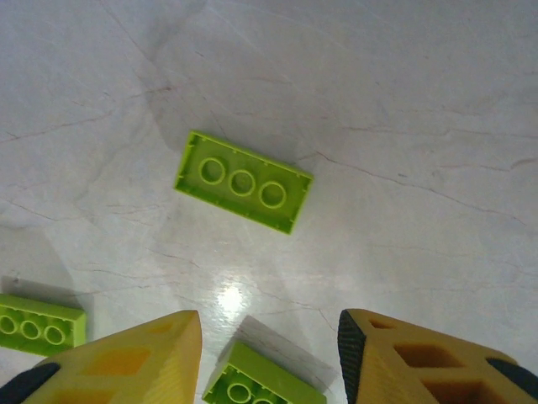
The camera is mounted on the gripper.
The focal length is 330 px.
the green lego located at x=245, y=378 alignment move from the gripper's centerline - Left: 1.2 cm and down: 9.4 cm
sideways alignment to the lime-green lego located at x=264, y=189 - Left: 0.2 cm
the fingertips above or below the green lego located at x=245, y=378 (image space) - Above
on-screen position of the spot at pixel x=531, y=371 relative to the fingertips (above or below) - Below
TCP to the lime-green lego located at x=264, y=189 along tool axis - 8.3 cm
